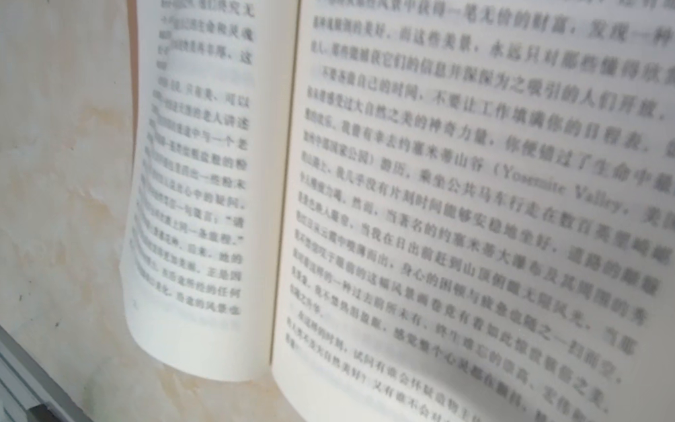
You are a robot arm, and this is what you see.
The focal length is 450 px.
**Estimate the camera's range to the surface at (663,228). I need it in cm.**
Roughly 7.9 cm

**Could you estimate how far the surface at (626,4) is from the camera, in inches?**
Roughly 3.1 in

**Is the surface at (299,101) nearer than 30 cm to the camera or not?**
Yes

